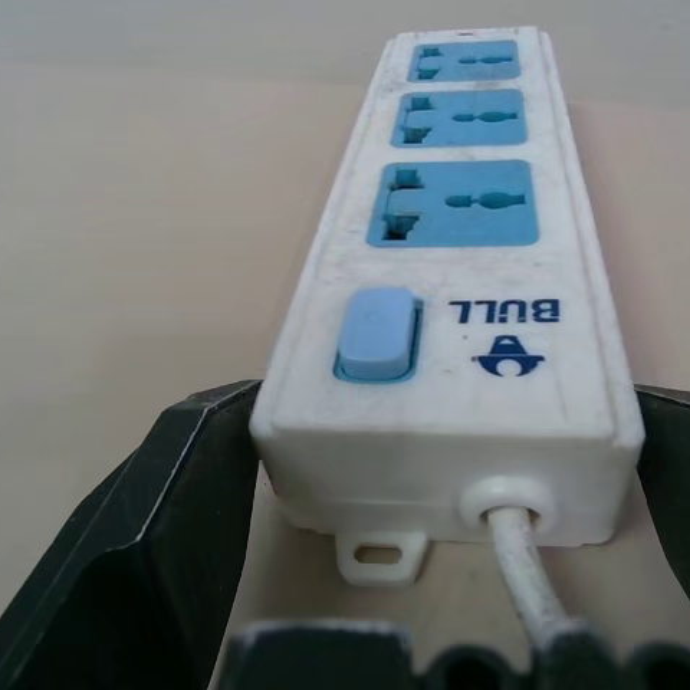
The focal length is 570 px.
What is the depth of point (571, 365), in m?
0.085
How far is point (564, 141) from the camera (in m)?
0.136
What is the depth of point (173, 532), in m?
0.062
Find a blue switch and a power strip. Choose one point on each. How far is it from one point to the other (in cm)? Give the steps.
Blue switch: pixel (377, 351), depth ≈ 8.5 cm
Power strip: pixel (447, 384), depth ≈ 8.4 cm
Offset across the image ≈ 1.2 cm
Depth offset = 8.5 - 8.4 = 0.1 cm
Straight-line distance = sqrt(offset across the image^2 + depth offset^2) = sqrt(1.2^2 + 0.1^2) = 1.2 cm
